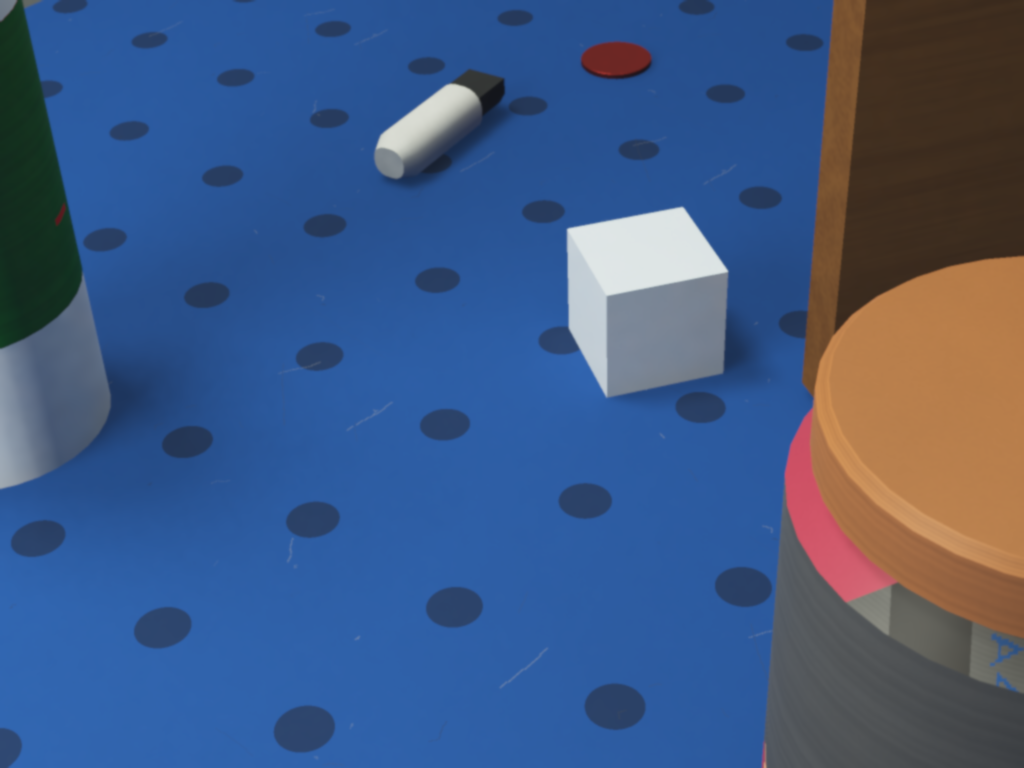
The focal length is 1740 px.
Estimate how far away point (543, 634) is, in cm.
38.4
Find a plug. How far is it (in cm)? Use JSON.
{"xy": [437, 124], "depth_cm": 53.9}
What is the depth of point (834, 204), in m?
0.41
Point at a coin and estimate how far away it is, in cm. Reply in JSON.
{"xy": [616, 60], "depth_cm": 59.2}
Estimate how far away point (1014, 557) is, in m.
0.24
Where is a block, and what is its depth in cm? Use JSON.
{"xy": [646, 301], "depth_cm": 43.5}
